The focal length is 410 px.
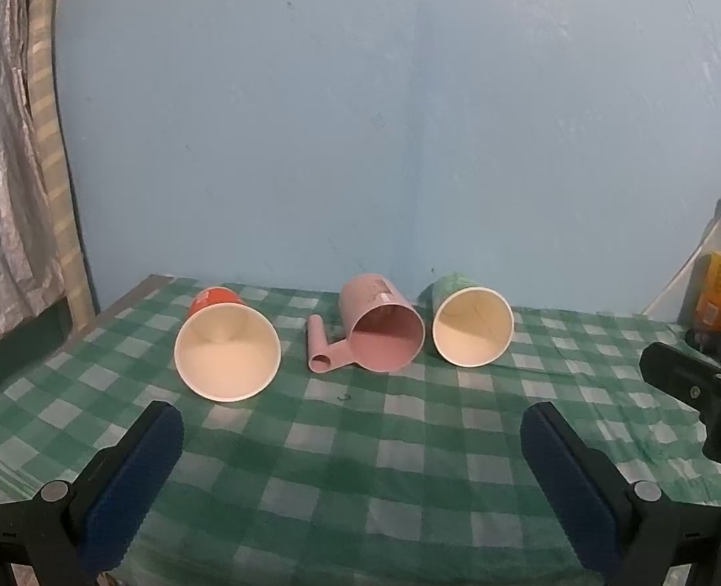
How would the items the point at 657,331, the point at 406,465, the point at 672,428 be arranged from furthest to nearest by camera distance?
the point at 657,331 → the point at 672,428 → the point at 406,465

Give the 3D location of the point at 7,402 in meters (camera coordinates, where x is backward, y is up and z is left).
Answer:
(-0.253, -0.100, 0.314)

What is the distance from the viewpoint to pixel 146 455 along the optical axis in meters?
0.082

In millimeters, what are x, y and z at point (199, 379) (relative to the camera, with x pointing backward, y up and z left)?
(-320, -74, 134)

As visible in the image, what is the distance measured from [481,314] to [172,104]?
0.477 metres

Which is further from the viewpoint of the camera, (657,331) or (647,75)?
(657,331)

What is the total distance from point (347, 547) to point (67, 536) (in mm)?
200

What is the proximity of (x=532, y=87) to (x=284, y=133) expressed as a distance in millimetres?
328

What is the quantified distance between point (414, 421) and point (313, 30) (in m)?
0.459

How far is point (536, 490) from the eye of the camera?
0.258 metres

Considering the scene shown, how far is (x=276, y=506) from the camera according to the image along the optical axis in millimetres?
234

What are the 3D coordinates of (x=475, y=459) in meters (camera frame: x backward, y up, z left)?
(-0.290, -0.129, -0.090)

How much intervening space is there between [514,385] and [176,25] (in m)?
0.612

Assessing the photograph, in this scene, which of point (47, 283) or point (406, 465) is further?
point (47, 283)

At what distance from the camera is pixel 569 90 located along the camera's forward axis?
443 mm

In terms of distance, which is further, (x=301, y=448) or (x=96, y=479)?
(x=301, y=448)

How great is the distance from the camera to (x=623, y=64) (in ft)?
1.367

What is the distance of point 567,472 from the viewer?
81mm

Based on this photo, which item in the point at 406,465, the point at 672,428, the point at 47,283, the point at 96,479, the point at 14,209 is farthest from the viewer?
the point at 47,283

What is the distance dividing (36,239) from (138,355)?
30.3 cm

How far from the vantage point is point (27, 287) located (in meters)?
0.444

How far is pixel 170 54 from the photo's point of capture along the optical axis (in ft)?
1.447

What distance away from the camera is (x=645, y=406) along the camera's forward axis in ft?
1.158
